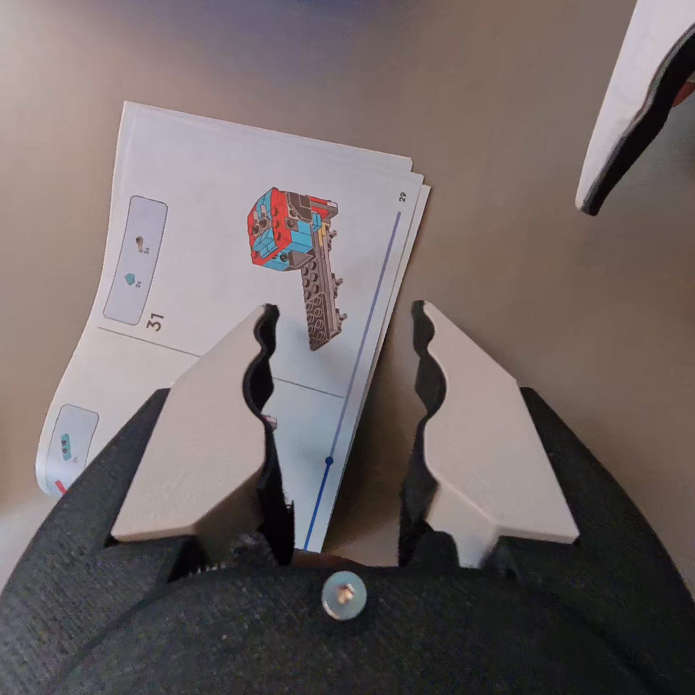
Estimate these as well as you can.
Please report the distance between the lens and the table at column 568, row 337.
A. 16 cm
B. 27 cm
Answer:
A
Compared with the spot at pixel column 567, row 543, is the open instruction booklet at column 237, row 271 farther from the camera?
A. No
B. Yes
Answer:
B
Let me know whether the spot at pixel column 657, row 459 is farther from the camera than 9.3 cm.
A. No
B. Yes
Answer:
B
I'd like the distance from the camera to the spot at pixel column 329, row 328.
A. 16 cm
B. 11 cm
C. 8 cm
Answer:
A
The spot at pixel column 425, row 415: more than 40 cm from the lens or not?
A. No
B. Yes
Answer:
A
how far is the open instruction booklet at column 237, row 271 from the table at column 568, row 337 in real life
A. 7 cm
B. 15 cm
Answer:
B
